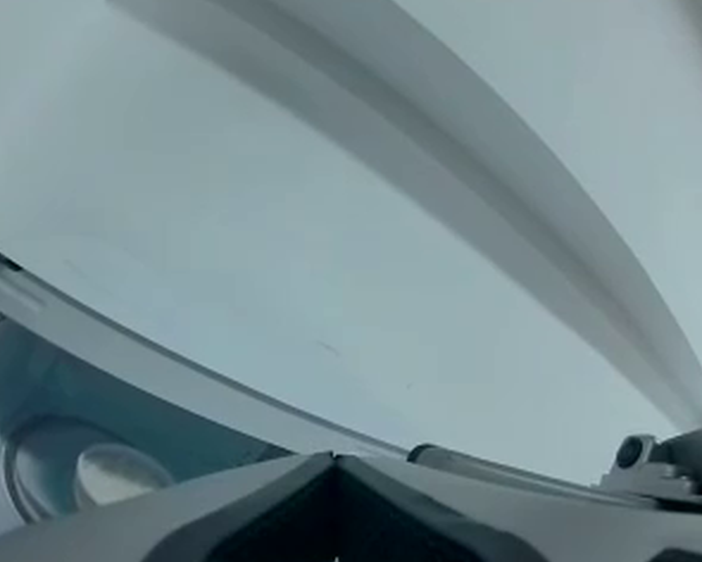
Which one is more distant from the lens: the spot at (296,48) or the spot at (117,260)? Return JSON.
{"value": "spot at (296,48)"}
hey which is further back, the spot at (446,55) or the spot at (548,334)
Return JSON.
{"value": "spot at (548,334)"}
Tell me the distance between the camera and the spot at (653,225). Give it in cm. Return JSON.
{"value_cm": 64.8}
